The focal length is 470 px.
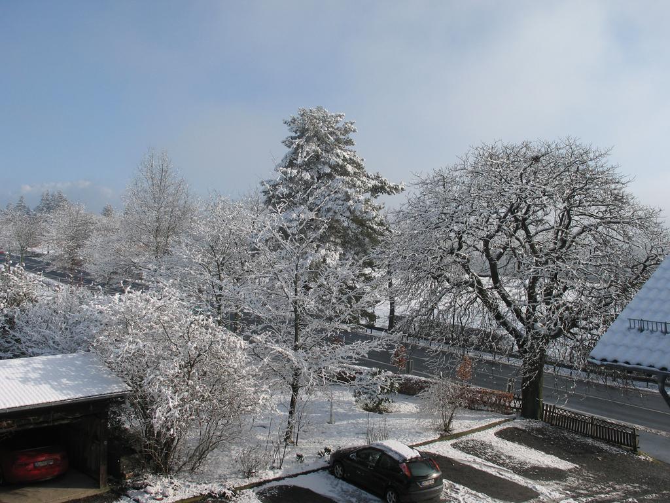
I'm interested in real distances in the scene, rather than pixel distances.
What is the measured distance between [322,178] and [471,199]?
10572 millimetres

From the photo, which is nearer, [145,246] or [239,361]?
[239,361]

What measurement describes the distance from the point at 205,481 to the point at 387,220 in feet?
49.7

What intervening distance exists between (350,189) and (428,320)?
9096mm

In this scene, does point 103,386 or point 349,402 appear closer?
point 103,386

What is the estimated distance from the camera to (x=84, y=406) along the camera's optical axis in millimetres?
9477

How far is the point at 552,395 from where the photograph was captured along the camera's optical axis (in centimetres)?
2281

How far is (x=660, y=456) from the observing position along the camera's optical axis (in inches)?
598

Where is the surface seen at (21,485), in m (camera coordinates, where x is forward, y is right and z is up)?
(9.87, -6.66, -4.96)

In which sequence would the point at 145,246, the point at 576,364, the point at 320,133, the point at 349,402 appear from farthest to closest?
the point at 145,246 > the point at 320,133 > the point at 349,402 > the point at 576,364

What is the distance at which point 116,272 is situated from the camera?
102ft

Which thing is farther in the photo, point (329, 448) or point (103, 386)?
point (329, 448)

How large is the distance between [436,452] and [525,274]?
6629 millimetres

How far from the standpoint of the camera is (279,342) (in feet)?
44.3

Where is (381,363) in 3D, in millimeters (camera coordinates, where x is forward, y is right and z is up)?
(28906, 2907, -6974)

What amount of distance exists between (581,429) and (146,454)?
14.6m

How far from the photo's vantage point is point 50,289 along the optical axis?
681 inches

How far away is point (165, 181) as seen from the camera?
2897 centimetres

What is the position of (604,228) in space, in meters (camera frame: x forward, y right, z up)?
(16.88, 9.77, 0.84)

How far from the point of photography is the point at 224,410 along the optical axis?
34.8 ft

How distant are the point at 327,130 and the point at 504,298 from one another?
13.7m

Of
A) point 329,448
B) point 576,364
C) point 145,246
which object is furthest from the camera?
point 145,246

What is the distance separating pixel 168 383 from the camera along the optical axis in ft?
31.8
